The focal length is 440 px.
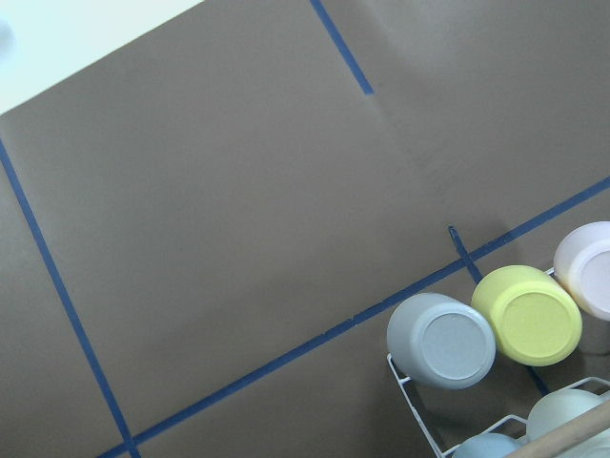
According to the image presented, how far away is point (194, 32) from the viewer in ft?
1.684

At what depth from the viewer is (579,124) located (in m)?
0.469

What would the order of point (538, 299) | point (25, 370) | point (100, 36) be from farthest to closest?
point (100, 36) → point (25, 370) → point (538, 299)

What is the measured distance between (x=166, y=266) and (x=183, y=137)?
0.477 feet

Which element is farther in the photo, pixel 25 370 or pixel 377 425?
pixel 25 370

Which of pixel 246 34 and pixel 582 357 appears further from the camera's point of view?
pixel 246 34

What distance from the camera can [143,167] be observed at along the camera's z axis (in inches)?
19.67

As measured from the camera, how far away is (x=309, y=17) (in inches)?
19.89

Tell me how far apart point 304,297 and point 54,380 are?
28.6 centimetres

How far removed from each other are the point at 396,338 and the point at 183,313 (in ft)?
0.786

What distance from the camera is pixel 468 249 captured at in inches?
18.25

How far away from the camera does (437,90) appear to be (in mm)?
485

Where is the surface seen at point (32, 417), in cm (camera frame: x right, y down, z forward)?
(-29.5, 20.1, 47.7)

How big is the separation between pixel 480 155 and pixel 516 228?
8.6 cm

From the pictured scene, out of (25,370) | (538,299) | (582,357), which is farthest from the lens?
(25,370)

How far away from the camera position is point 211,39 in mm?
511

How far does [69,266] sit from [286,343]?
0.842 ft

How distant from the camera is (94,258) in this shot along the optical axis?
0.492 metres

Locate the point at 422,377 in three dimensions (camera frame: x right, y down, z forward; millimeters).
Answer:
(81, 101, 307)

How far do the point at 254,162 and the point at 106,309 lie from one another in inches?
8.98

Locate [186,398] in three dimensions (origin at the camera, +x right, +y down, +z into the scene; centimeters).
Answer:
(-12.6, 17.6, 46.7)

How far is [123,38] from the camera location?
52.4 centimetres
